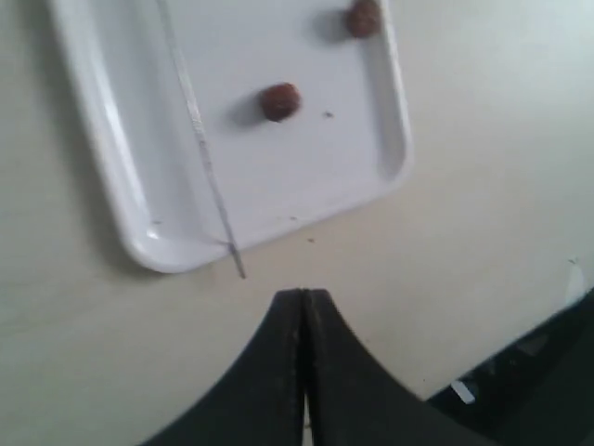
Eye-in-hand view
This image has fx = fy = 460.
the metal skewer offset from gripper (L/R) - left: 6.8 cm
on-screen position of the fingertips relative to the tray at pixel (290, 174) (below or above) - below
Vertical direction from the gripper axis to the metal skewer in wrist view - up
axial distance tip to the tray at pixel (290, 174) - 18.0 cm
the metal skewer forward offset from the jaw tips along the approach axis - 17.3 cm
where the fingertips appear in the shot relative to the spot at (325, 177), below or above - below
